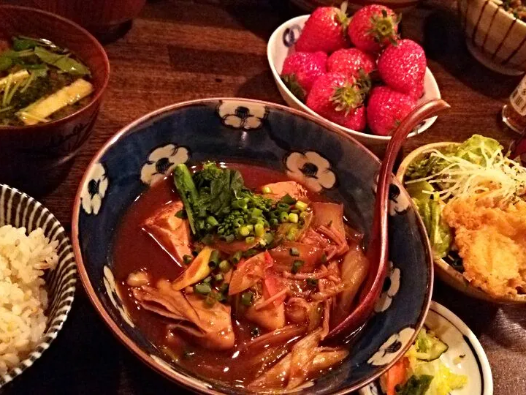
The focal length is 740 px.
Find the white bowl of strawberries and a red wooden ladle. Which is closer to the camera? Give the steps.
White bowl of strawberries: at (352, 71), depth ≈ 57.0 cm
Red wooden ladle: at (381, 224), depth ≈ 43.7 cm
Comparison: 43.7 < 57.0
Answer: red wooden ladle
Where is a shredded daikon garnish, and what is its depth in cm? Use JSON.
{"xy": [484, 178], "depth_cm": 51.8}
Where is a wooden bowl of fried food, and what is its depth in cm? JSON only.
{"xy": [459, 271], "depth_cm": 46.3}
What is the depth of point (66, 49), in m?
0.474
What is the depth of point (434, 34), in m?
0.721
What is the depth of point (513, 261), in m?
0.459
